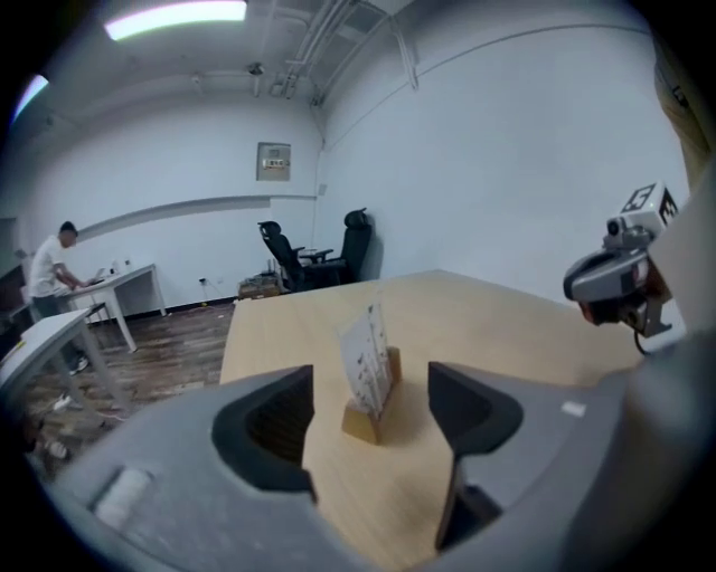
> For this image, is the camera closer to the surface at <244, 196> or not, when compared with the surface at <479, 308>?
No.
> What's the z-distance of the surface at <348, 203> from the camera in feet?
5.4
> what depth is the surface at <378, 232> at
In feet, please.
4.4
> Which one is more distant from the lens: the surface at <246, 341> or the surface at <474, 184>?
surface at <474, 184>
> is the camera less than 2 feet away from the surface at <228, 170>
No.
